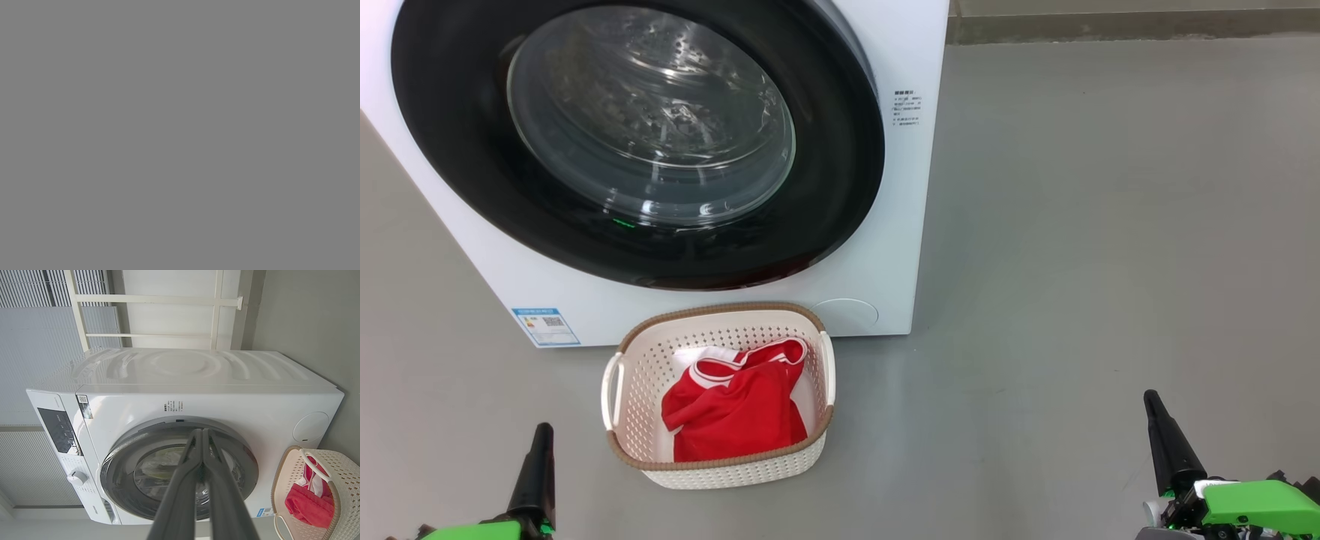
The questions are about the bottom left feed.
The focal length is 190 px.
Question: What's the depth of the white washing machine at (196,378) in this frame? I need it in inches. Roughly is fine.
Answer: about 19 inches

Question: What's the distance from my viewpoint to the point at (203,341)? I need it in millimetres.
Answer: about 1109 millimetres

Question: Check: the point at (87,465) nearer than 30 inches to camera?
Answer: yes

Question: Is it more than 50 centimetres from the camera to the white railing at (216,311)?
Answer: yes

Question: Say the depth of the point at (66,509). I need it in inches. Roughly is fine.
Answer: about 76 inches

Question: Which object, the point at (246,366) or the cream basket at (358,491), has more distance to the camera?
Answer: the point at (246,366)

